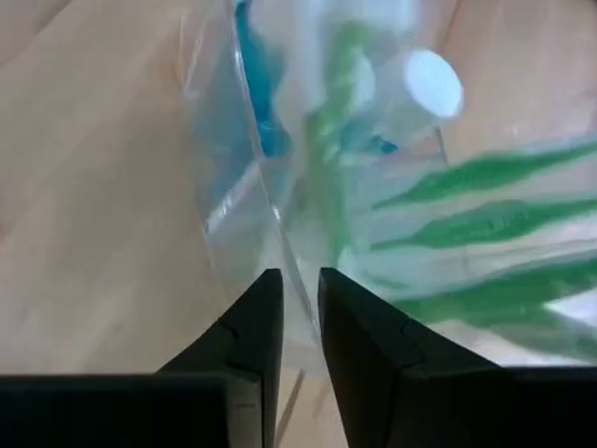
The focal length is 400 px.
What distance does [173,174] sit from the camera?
0.588 ft

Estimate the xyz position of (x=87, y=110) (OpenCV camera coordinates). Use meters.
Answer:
(-0.092, -0.050, 0.170)

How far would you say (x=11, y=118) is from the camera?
0.512 ft

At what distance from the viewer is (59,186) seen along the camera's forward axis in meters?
0.158

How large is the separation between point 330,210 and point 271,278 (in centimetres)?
10.9

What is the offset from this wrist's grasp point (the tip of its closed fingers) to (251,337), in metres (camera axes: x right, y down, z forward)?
(-0.010, 0.002, -0.041)

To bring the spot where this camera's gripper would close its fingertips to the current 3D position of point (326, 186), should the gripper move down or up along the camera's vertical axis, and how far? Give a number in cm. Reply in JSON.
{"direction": "up", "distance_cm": 3.7}

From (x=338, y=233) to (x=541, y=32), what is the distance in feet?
0.904

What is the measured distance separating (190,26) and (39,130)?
0.303 ft

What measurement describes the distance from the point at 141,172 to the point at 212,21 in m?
0.095

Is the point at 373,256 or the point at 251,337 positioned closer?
the point at 251,337

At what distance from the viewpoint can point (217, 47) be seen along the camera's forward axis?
207 millimetres

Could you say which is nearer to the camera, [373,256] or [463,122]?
[373,256]

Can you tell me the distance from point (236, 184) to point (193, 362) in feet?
0.447

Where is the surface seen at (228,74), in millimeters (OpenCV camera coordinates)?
(-36, -76, 205)

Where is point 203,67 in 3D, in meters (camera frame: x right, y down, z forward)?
(-0.048, -0.078, 0.201)

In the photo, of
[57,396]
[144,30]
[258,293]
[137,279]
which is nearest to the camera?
[57,396]

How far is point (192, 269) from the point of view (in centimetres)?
17.2

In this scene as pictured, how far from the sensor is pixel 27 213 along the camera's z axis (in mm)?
150

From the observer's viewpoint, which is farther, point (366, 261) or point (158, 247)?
point (366, 261)

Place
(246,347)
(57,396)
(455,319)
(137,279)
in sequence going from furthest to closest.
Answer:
(455,319) → (137,279) → (246,347) → (57,396)

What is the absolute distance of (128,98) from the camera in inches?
7.07

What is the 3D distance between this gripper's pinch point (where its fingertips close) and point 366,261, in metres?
0.103

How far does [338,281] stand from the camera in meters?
0.100

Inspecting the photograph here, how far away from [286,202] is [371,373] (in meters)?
0.128

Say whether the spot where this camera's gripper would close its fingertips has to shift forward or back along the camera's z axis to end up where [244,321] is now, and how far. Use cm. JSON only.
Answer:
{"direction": "back", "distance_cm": 3.5}

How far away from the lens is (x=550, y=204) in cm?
28.7
